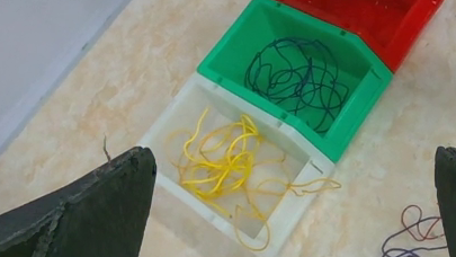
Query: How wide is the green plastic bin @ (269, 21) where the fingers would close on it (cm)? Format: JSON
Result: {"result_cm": 11.9}
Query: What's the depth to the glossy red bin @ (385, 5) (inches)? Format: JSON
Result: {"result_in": 24.5}
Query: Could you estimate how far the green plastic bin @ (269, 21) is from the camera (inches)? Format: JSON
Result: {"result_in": 23.3}
